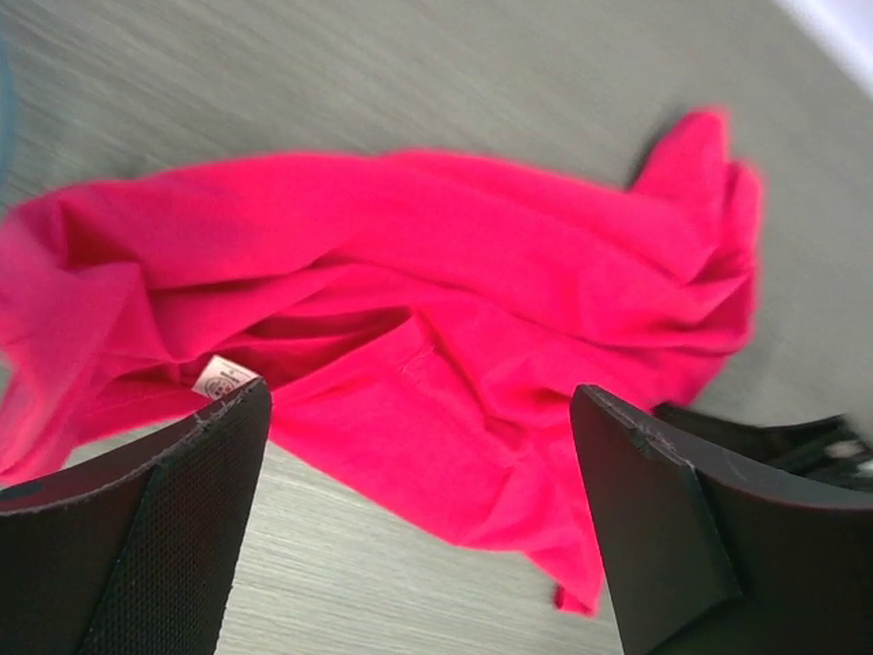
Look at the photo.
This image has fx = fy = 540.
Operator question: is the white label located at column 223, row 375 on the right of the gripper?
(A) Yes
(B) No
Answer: B
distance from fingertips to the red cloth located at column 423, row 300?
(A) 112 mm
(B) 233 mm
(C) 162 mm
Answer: C
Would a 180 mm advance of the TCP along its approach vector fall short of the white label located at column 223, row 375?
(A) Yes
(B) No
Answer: B
